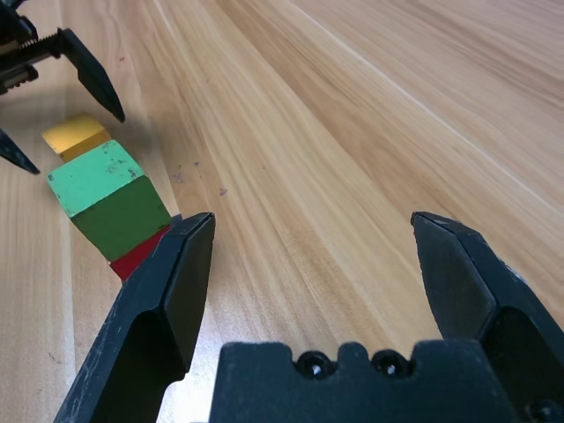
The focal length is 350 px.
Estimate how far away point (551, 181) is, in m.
0.245
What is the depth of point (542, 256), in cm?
20.7
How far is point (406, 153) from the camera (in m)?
0.274
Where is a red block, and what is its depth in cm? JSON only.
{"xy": [124, 266], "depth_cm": 19.4}
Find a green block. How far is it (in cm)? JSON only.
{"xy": [107, 194], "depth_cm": 16.3}
